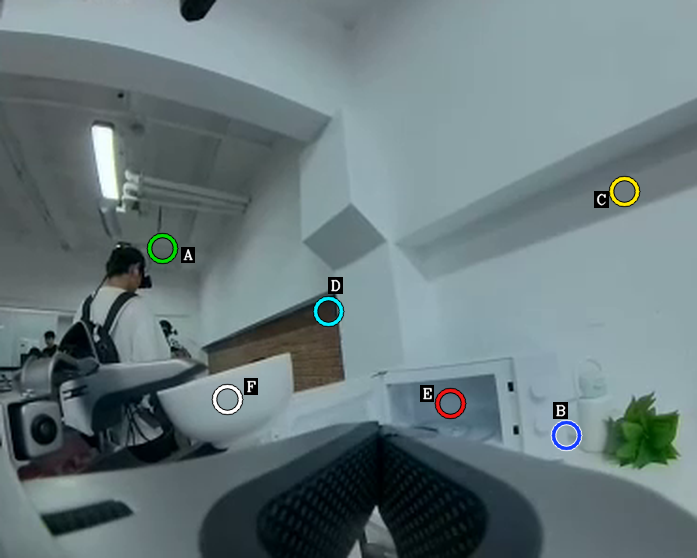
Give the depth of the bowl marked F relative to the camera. The depth is 14.8 cm.
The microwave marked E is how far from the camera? It's about 82.9 cm away.
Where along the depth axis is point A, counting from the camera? About 412.7 cm.
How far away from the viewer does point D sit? Roughly 172.7 cm from the viewpoint.
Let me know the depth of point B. I'd say 43.2 cm.
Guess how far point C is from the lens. 53.9 cm, roughly.
